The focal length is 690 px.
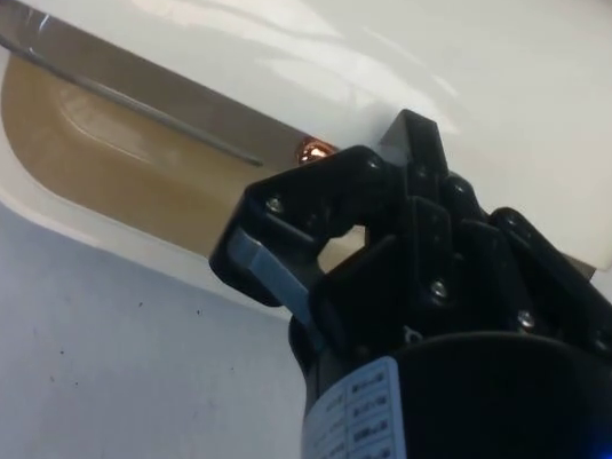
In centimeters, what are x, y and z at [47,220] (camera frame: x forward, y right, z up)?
(38.4, -14.1, 0.5)

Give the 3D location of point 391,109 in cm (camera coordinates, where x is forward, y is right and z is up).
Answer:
(28.2, 3.5, 4.9)

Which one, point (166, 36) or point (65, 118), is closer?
point (166, 36)

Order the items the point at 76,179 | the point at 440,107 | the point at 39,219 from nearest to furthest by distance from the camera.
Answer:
1. the point at 440,107
2. the point at 39,219
3. the point at 76,179

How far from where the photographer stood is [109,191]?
443mm

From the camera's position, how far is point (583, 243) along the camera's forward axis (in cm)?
30.3

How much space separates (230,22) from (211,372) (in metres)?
0.375

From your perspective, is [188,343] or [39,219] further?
[188,343]

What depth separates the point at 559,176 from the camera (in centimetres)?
30.5

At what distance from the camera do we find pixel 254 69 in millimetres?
272

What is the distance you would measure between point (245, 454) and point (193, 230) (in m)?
0.255

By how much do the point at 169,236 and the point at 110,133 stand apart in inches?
5.22

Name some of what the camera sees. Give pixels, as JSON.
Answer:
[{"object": "copper handle", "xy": [312, 152]}]

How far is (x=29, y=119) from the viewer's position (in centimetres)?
42.8

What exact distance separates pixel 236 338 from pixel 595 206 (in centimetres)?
34.0

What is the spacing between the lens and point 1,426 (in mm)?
569

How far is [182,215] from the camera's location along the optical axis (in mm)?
473

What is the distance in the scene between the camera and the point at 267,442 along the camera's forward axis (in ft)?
2.001
